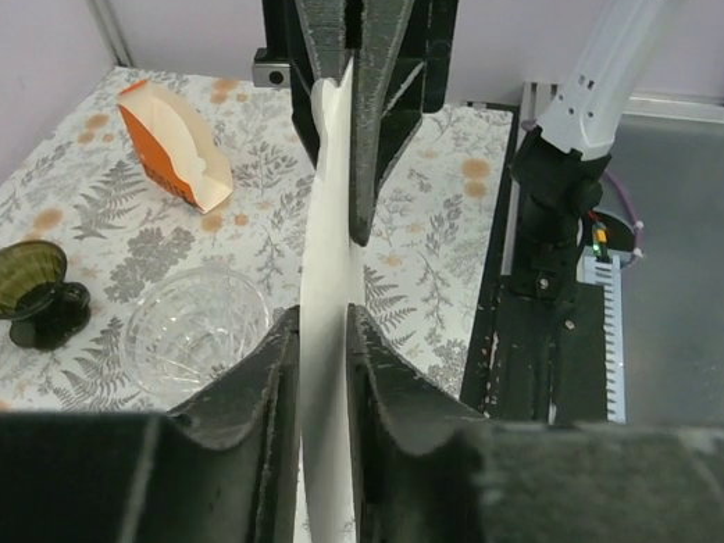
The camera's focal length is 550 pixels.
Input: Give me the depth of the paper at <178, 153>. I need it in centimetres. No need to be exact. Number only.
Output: 69
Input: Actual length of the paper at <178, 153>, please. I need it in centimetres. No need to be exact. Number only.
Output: 18
